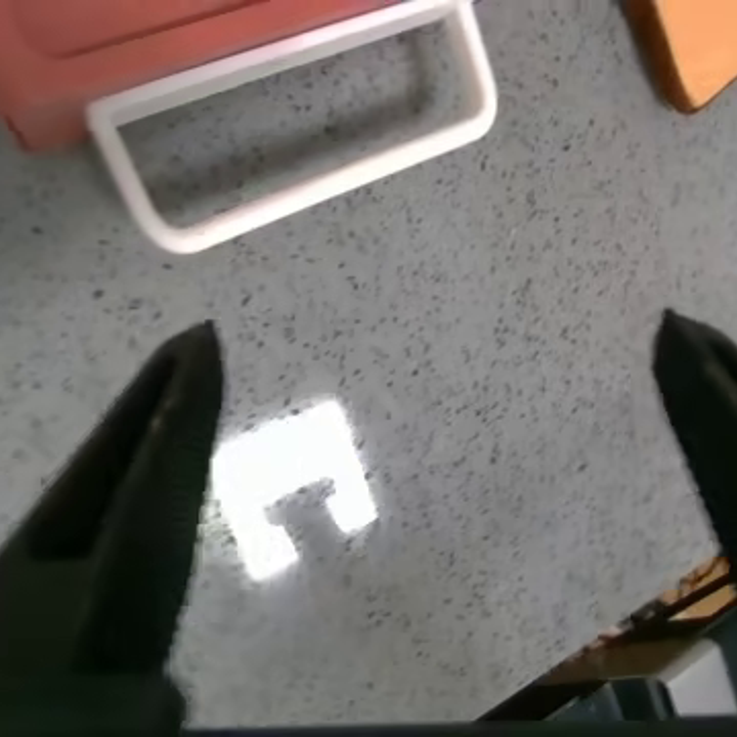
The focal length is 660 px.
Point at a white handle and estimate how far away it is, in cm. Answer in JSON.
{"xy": [166, 93], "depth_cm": 20.5}
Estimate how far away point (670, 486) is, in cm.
39.9
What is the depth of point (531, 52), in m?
0.317
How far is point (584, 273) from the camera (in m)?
0.349
